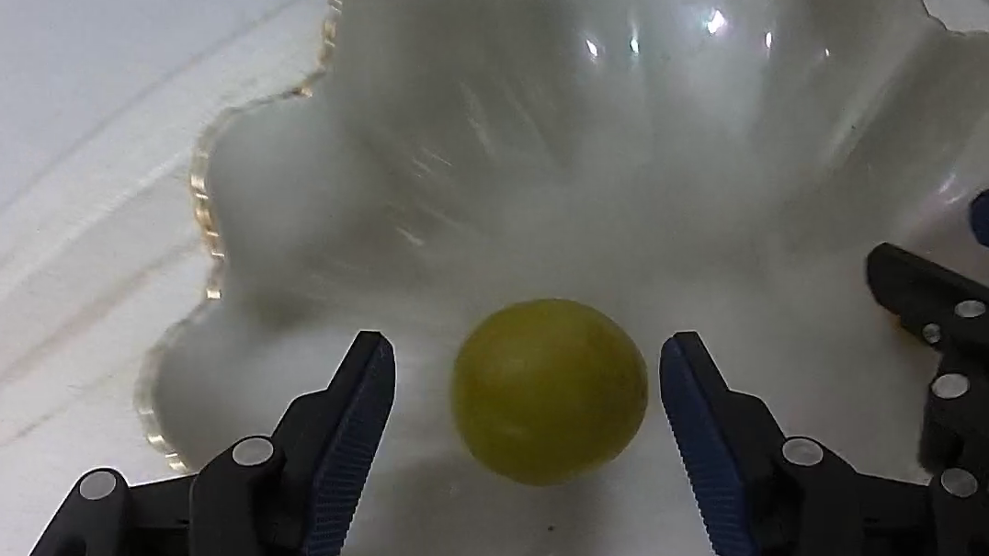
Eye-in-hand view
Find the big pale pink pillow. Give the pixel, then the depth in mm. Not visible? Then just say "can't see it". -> can't see it
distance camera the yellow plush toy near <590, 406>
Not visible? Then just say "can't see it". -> can't see it
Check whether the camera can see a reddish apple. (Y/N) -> N.
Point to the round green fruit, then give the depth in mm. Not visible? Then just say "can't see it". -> <548, 402>, 117 millimeters
